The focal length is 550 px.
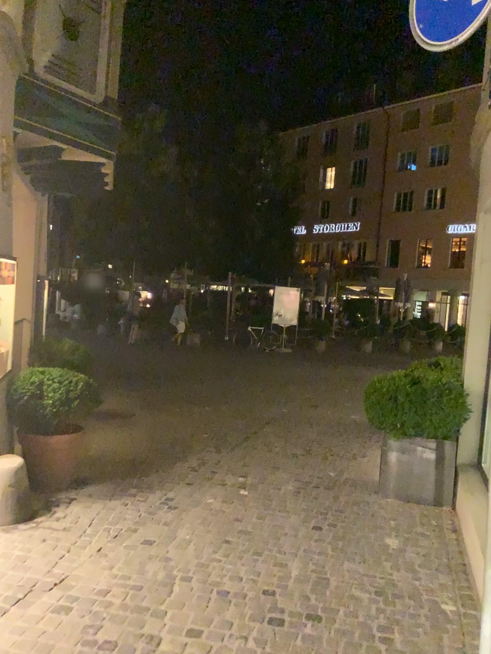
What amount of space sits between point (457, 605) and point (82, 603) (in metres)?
2.05

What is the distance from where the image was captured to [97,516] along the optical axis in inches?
159

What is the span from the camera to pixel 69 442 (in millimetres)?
4539

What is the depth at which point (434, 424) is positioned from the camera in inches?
179

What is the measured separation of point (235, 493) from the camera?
15.2 feet

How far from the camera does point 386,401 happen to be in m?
4.92

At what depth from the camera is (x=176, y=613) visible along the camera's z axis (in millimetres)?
2807

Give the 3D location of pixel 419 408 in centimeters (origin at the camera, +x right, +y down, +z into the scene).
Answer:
(149, 76, 466)

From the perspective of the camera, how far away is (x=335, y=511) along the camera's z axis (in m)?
4.36

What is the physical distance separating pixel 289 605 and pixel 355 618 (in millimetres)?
351

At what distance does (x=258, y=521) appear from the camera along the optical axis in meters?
4.07

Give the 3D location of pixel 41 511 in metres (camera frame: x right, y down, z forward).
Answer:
(-1.52, 1.43, 4.08)

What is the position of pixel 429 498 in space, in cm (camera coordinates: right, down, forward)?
(160, 154, 471)

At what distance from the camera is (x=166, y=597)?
295 cm

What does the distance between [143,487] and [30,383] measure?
1.29m
